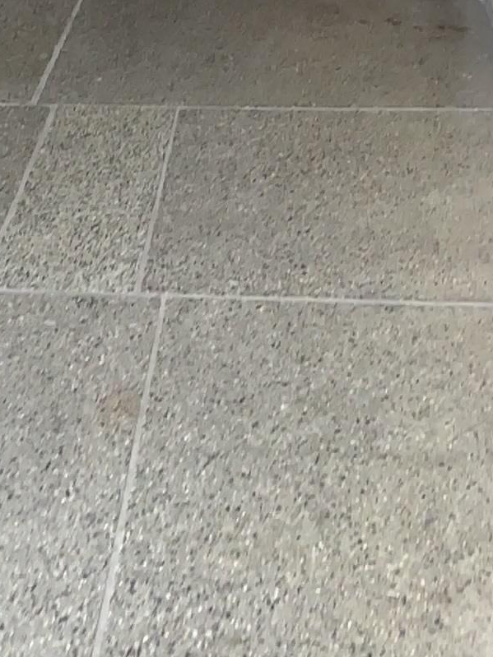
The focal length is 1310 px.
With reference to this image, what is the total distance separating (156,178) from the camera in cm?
224

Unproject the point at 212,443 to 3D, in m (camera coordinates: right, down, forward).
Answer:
(-0.04, 0.14, 1.64)

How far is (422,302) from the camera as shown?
1.91m

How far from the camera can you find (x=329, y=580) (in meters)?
1.44

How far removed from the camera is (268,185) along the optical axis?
2225mm

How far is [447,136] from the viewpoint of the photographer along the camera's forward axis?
2.40 m

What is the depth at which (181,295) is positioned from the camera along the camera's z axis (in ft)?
6.31

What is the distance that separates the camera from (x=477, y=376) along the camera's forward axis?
1.76m

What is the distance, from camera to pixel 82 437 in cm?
165

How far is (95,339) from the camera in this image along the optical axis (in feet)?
6.00
